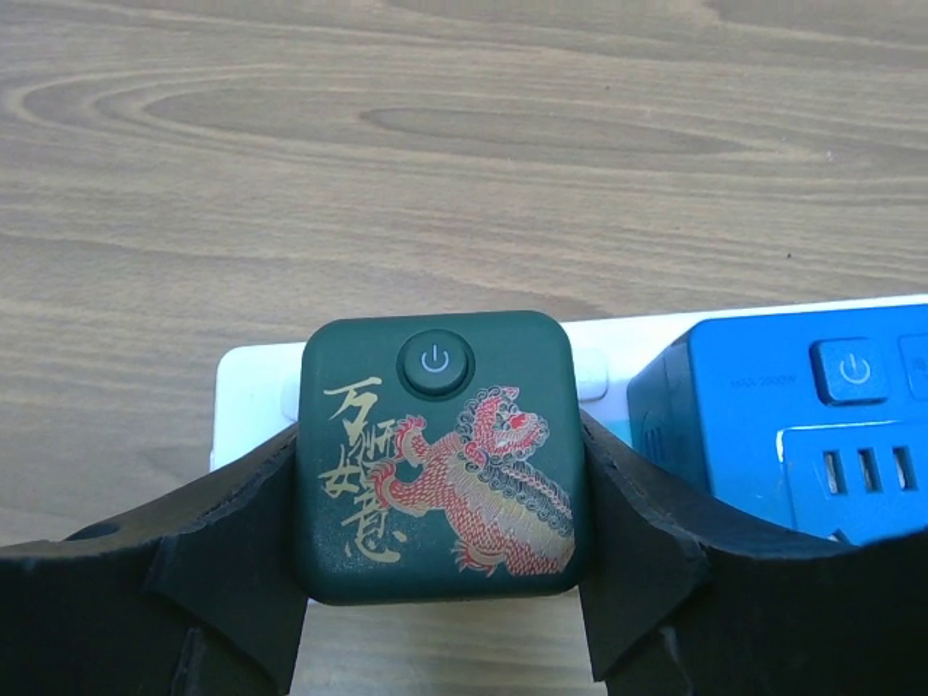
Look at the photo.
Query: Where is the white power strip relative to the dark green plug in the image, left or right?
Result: Left
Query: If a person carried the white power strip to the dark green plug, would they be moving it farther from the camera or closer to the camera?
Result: Closer
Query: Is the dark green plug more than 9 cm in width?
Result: No
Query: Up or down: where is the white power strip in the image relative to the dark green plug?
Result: Up
